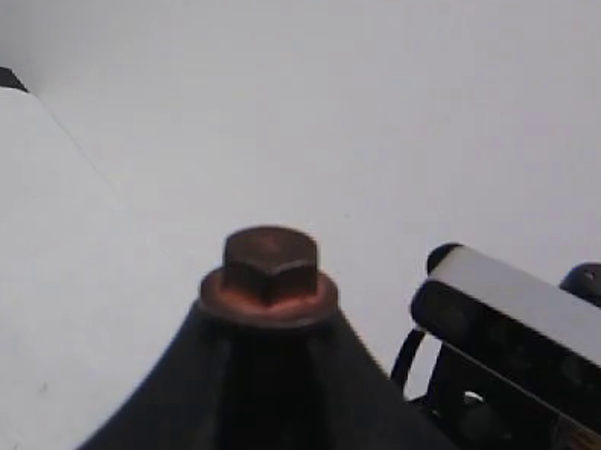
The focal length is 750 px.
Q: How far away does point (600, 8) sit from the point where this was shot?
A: around 64.1 centimeters
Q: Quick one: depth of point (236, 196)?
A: around 79.6 centimeters
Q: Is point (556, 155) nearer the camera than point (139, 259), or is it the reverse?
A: point (556, 155)
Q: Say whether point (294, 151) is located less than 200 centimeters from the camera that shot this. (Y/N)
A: Y
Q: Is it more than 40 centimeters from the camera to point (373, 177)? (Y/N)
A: Y
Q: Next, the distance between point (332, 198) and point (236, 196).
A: around 10.7 centimeters
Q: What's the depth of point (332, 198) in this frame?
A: around 75.8 centimeters
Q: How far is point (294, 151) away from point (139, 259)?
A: around 20.0 centimeters
